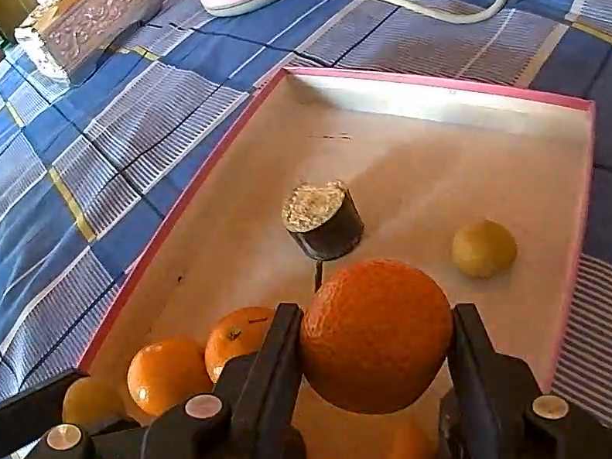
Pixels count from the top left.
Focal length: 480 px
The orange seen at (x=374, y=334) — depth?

3.9 inches

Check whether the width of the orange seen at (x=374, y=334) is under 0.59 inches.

no

